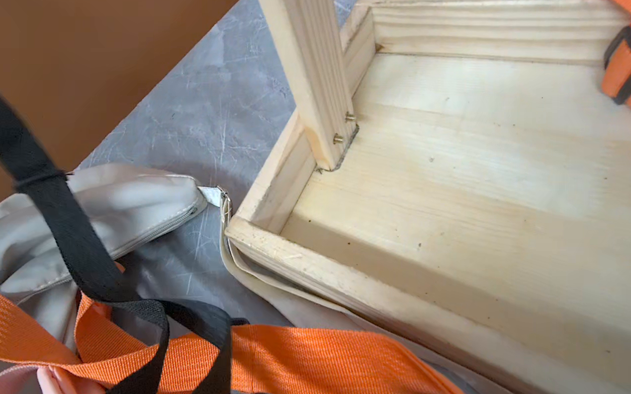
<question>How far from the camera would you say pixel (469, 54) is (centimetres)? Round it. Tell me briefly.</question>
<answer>The camera sees pixel (469, 54) at a depth of 31 centimetres.</answer>
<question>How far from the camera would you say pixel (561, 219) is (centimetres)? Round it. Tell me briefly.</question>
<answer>The camera is separated from pixel (561, 219) by 24 centimetres.</answer>
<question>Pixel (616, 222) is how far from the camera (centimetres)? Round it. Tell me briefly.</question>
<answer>In this image, the depth of pixel (616, 222) is roughly 23 centimetres.</answer>
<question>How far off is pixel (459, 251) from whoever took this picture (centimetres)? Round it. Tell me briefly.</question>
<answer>From the lens, pixel (459, 251) is about 24 centimetres away.</answer>
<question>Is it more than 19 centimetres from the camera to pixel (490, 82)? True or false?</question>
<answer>True</answer>
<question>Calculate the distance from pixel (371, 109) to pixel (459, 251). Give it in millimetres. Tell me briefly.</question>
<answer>The distance from pixel (371, 109) to pixel (459, 251) is 139 millimetres.</answer>
